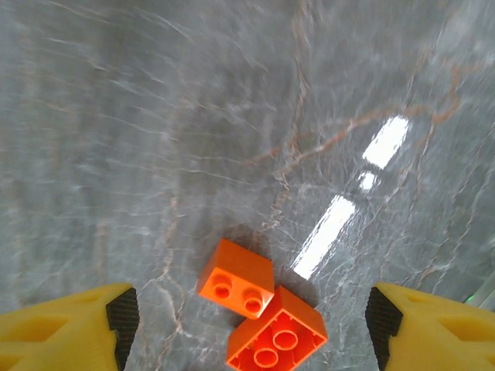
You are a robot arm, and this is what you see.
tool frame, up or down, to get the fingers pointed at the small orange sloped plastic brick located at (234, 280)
down

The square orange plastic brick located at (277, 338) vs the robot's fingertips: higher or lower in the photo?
lower

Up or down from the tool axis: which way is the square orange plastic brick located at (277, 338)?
down

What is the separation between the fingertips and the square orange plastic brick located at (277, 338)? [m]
0.083

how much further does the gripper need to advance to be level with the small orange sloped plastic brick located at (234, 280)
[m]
0.038

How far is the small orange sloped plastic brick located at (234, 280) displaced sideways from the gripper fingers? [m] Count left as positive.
0.008

